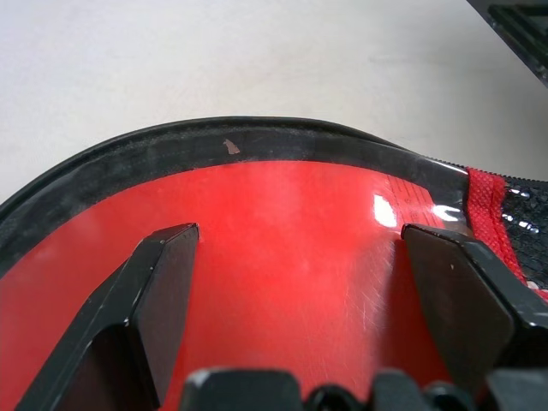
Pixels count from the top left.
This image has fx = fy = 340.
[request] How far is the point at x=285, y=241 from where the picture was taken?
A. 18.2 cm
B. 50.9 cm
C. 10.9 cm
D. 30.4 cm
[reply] C
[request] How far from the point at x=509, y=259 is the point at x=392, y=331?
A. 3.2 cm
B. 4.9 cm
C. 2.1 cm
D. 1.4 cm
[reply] B
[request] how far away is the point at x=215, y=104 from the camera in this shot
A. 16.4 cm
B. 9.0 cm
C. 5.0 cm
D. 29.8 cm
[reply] A
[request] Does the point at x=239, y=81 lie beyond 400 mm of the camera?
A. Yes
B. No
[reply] B
